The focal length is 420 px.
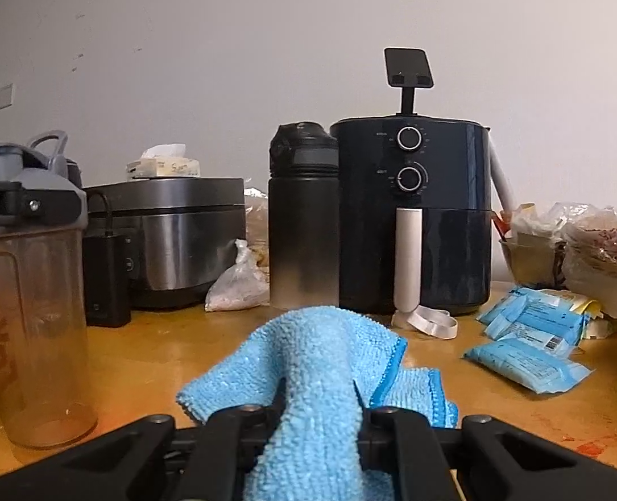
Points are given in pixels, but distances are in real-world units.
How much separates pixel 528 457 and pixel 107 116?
1.427 meters

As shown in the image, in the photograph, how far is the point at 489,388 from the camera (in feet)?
1.153

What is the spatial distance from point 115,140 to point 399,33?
89.7 centimetres

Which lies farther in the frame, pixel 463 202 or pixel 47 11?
pixel 47 11

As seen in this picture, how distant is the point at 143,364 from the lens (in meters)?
0.428

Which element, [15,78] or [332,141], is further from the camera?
[15,78]

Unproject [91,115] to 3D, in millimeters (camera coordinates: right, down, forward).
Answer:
(-721, -465, 1239)

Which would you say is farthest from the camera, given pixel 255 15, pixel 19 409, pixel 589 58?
pixel 255 15

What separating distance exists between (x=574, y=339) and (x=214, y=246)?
532mm

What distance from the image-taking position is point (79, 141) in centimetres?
126.2

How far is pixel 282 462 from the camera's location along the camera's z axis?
8.4cm

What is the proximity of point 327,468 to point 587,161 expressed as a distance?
1.081 meters

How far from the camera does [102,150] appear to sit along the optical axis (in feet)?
4.061

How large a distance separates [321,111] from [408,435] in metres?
1.038

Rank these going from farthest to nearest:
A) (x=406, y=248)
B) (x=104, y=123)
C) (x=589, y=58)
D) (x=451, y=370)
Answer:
(x=104, y=123) → (x=589, y=58) → (x=406, y=248) → (x=451, y=370)

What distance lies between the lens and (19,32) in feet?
4.312

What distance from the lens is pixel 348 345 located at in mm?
134

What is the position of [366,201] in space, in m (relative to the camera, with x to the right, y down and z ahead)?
(0.082, -0.070, 0.598)

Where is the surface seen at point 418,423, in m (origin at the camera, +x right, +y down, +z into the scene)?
(0.025, 0.038, 0.087)

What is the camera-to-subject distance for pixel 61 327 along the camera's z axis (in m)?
0.245

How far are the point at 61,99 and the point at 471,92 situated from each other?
1.332m

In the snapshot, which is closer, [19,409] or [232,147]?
[19,409]

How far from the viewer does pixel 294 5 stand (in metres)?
1.023
